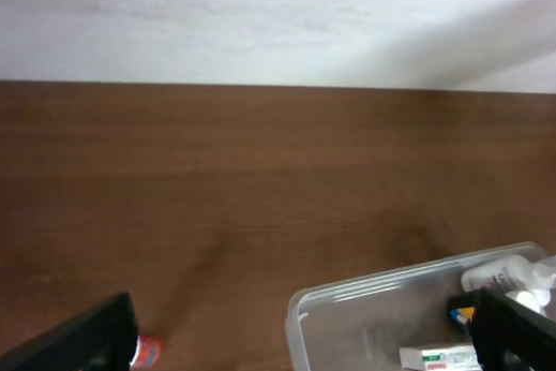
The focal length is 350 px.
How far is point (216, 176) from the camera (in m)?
0.470
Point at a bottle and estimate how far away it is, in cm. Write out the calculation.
Position in the image: (510, 272)
Endpoints: (519, 256), (522, 290)
Span in pixels = √((522 - 519)² + (290 - 256)²) = 34 px
Actual span ≈ 3.8 cm
Distance from the camera = focal length × actual span / span in pixels = 350 × 3.8 / 34 = 39.1 cm
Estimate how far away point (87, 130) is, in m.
0.457
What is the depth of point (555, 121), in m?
0.678
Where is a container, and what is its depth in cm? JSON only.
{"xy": [357, 317], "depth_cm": 42.9}
